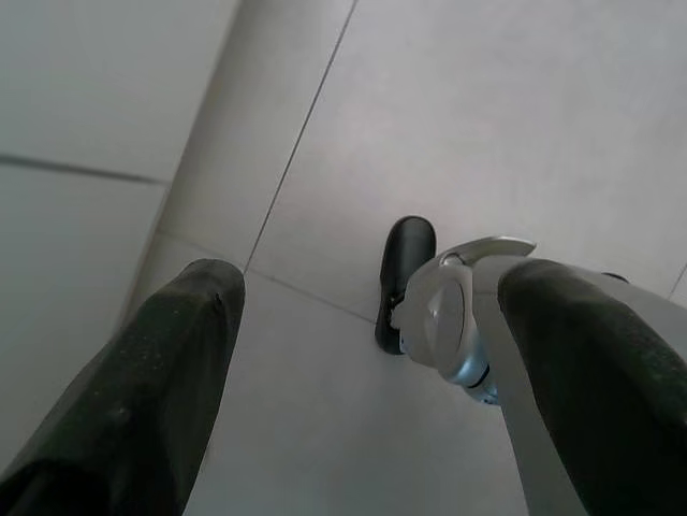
Q1. Which is the more distant of the surface at (651,66) and the surface at (189,318)?
A1. surface at (651,66)

Q2. What is the distance between the camera and the surface at (117,184), in cm? A rough figure will do.
A2. 46

Q3. From the camera, how far is the surface at (607,19), in cm? A rough figure will do.
A3. 57

Q4. Compute the depth of the surface at (608,116) in camera coordinates. [cm] A rough figure will do.
A4. 58

Q5. The surface at (607,19) from the surface at (608,116), distance, in cm? A rough figure will do.
A5. 12

Q6. From this vantage point, how far off is the surface at (373,70), in cm? A rough figure will do.
A6. 58

